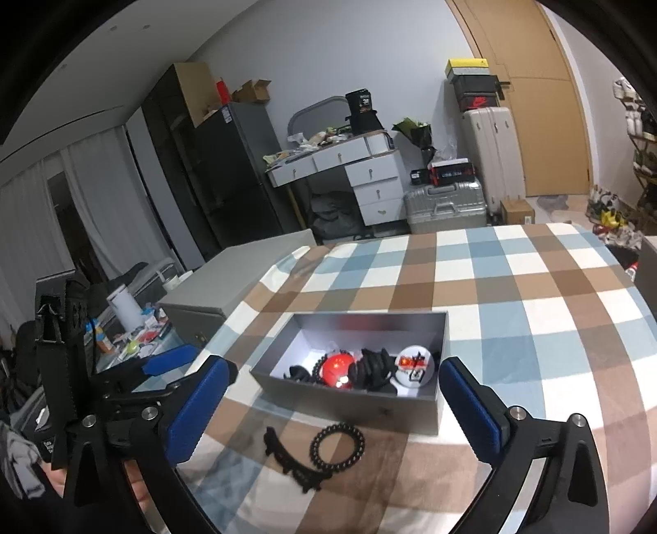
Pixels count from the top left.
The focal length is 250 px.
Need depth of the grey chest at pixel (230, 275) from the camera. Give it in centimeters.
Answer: 58.7
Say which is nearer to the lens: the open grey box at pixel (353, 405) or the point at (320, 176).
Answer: open grey box at pixel (353, 405)
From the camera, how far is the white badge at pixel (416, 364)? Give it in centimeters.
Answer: 23.2
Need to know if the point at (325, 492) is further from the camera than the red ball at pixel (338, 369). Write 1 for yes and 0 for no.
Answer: 0
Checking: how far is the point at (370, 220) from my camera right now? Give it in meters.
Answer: 1.766
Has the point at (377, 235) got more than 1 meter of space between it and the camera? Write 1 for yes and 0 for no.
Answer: 1
